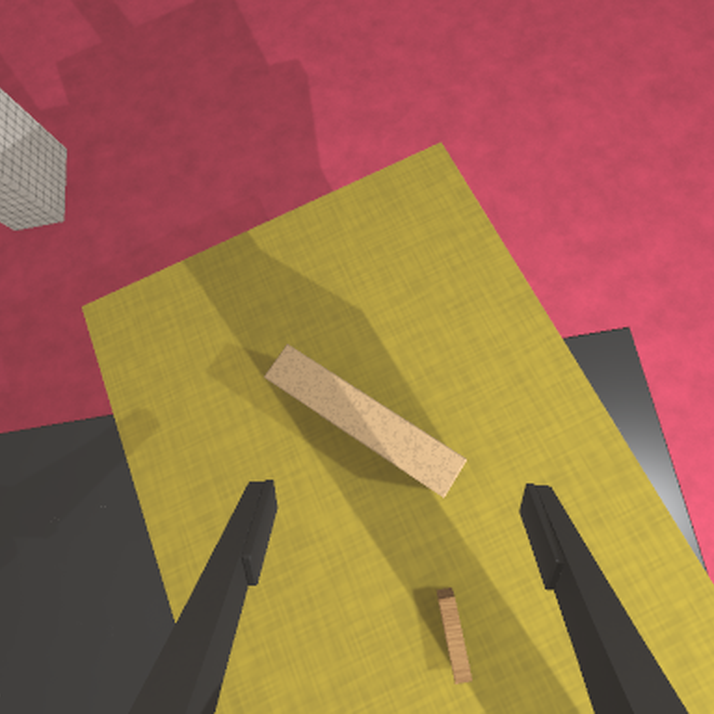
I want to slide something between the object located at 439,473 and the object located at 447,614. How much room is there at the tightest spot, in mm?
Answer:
68
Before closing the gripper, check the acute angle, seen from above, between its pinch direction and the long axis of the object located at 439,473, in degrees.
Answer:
32
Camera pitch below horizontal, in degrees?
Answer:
74
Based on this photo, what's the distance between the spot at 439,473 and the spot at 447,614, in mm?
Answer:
108
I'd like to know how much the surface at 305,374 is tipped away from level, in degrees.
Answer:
0
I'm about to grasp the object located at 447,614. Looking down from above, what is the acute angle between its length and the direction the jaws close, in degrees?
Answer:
78
